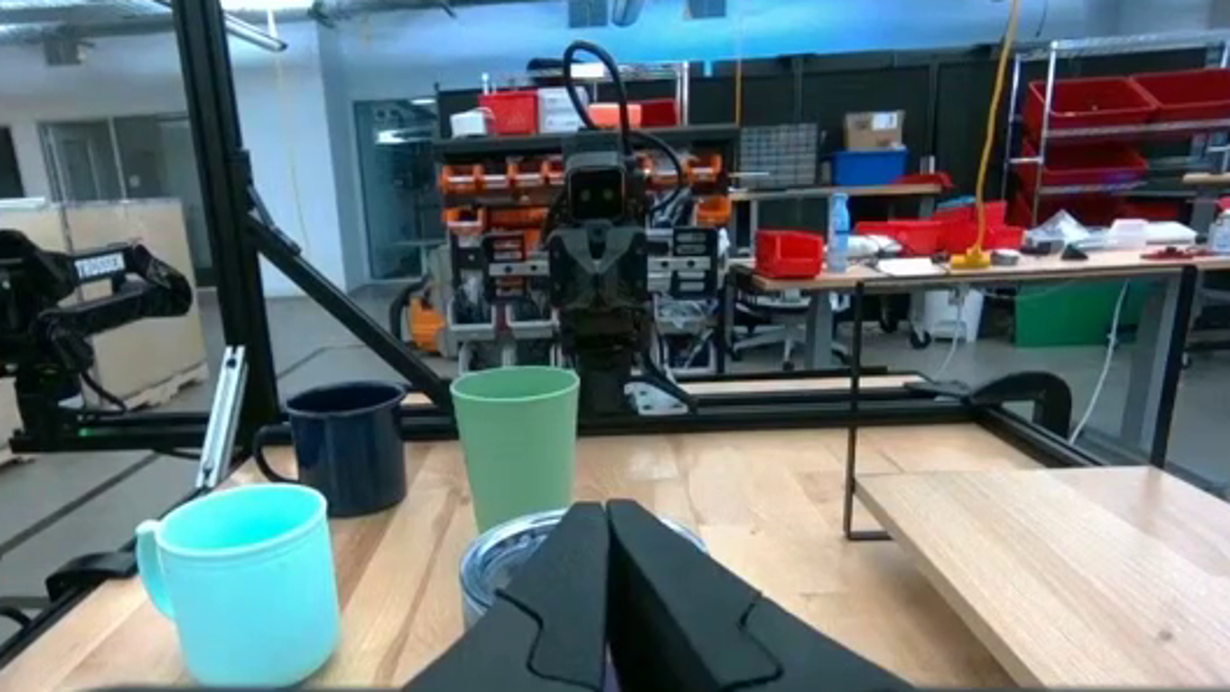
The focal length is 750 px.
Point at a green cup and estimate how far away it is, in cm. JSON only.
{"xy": [515, 401], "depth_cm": 46.1}
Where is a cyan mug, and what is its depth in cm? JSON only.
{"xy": [236, 551], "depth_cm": 35.5}
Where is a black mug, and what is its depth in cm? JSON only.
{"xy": [329, 425], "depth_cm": 57.6}
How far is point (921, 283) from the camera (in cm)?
217.4
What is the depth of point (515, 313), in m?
2.38
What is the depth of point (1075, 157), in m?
4.08
